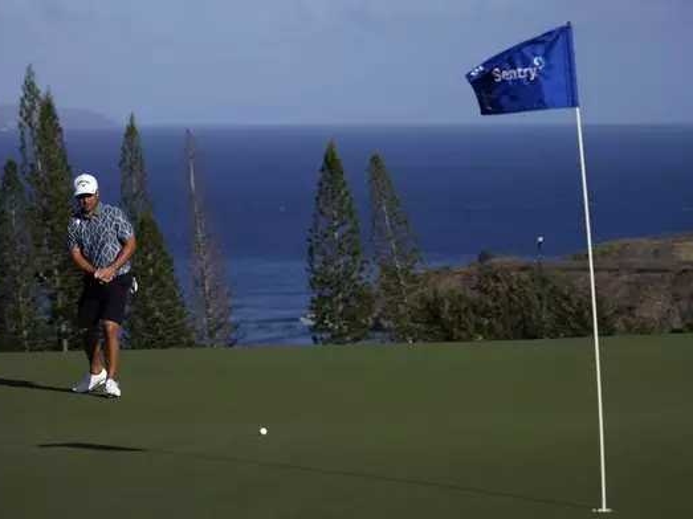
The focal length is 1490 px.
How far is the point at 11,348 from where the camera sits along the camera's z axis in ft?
148

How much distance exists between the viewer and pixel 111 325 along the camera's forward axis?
8723mm

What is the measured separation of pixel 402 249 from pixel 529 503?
37.8m

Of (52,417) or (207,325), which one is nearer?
(52,417)

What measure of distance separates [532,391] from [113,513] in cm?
353

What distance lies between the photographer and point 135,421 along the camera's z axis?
8.26m

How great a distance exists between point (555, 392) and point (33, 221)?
34.5 meters

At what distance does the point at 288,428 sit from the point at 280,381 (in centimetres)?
161

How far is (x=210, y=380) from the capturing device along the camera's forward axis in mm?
9691

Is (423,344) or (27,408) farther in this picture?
(423,344)

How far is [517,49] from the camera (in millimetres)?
5882

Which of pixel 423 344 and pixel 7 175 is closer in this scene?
pixel 423 344

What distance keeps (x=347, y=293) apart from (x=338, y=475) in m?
33.0

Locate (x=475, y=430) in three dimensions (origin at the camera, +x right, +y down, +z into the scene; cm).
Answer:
(66, 89, 771)

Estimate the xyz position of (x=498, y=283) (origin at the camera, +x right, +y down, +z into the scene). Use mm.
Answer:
(2532, 408, 24790)

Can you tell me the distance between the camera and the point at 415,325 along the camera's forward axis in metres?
34.2

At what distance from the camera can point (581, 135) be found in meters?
5.75

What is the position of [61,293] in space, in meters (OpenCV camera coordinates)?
(-7.71, 0.91, 40.17)

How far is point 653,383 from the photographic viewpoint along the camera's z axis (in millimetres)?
9114

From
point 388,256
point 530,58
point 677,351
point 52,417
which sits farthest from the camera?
point 388,256

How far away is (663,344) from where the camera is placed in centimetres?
1067

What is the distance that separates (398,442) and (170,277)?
113 feet

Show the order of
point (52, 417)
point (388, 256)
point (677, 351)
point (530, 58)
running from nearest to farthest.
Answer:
point (530, 58) < point (52, 417) < point (677, 351) < point (388, 256)
